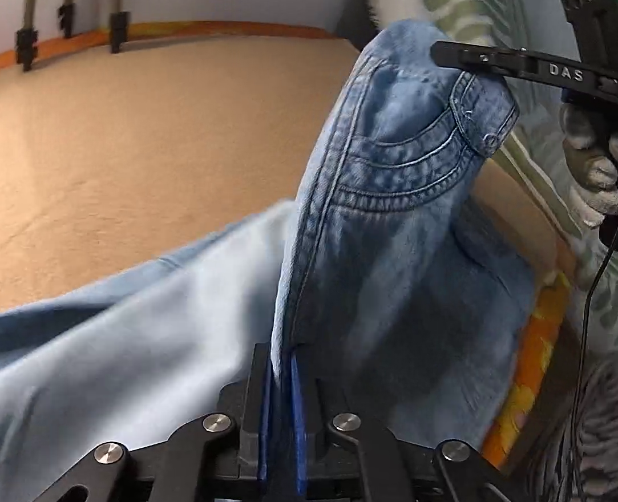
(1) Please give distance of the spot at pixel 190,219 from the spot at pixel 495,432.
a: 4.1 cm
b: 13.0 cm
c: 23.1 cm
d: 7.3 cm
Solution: c
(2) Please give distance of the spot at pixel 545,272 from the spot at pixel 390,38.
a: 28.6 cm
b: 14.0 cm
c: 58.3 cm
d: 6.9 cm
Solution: a
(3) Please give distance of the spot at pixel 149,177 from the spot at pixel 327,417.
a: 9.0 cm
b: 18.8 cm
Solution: b
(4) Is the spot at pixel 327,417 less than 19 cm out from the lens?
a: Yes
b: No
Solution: a
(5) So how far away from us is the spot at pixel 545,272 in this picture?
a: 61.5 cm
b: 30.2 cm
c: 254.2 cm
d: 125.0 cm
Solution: b
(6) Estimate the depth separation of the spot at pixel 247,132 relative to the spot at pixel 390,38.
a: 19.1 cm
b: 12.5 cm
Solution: b
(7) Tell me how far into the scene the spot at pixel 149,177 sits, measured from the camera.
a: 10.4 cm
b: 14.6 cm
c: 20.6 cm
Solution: c
